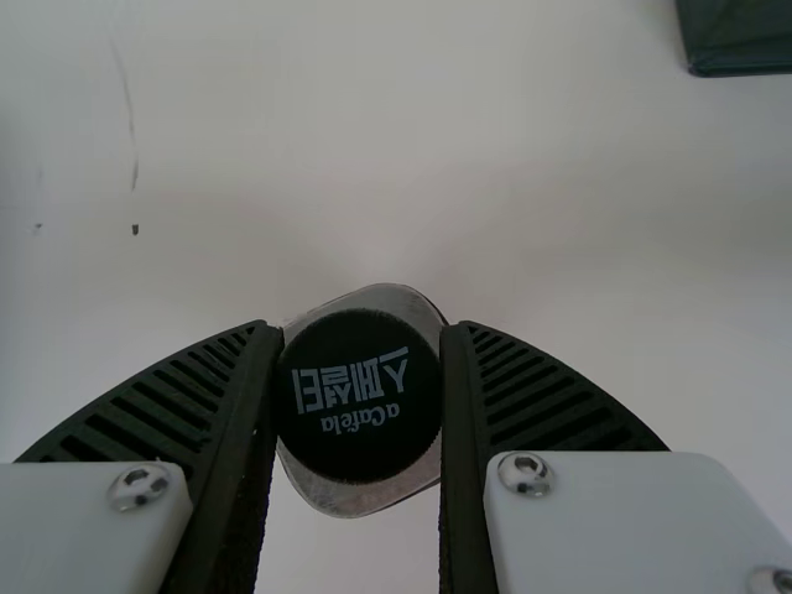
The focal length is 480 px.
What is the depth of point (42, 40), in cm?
31.2
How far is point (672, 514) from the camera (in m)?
0.062
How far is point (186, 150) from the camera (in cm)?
29.8
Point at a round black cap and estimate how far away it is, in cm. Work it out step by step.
Pixel: (359, 374)
Edges: (358, 309), (358, 482)
Apparent span = 482 - 309 = 173 px
True span ≈ 3.7 cm
Distance = focal length * true span / apparent span = 480 * 3.7 / 173 = 10.3 cm
